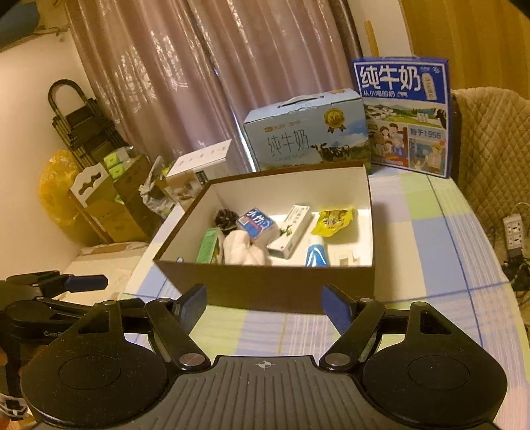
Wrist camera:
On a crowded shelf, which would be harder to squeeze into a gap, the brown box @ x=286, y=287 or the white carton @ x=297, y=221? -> The brown box
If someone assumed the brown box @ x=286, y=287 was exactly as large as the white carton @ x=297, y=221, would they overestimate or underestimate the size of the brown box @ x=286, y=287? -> Underestimate
